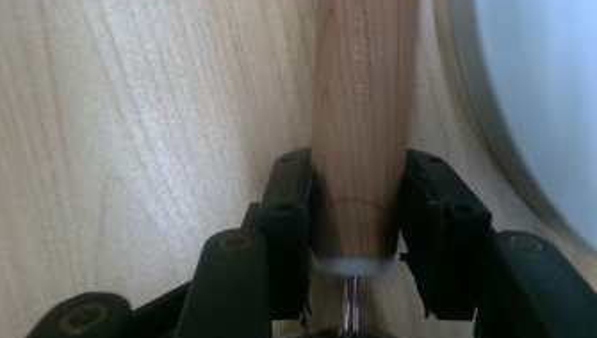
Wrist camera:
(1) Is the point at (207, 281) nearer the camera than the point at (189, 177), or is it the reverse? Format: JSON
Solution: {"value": "point at (207, 281)"}
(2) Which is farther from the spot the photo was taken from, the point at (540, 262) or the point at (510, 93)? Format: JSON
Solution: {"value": "point at (510, 93)"}
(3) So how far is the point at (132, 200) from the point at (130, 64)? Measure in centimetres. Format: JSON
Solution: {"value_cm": 3.7}
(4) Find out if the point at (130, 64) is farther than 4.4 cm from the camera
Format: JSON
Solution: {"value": true}
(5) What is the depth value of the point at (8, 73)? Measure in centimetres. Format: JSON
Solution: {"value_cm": 10.3}
